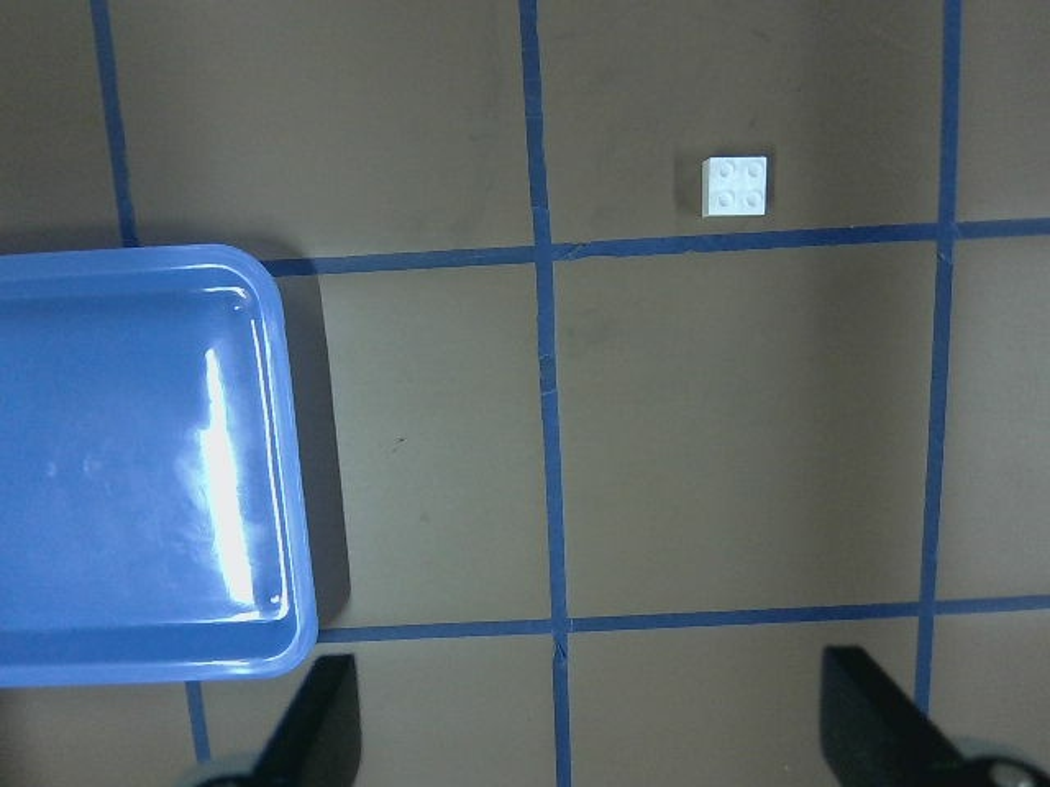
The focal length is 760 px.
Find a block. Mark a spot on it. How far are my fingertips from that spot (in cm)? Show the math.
Where the fingertips would meet: pixel (584, 668), depth ~ 16.0 cm
Block: pixel (734, 179), depth ~ 42.6 cm
Forward = object depth - fingertip depth = 42.6 - 16.0 = 26.6 cm
Right of the fingertips ~ 10.3 cm
Down from the fingertips ~ -17.7 cm
Total distance = sqrt(forward**2 + right**2 + down**2) = sqrt(26.6**2 + 10.3**2 + (-17.7)**2) = 33.6 cm
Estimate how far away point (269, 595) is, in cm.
49.0
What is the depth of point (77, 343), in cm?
46.0
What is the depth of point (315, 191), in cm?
44.6
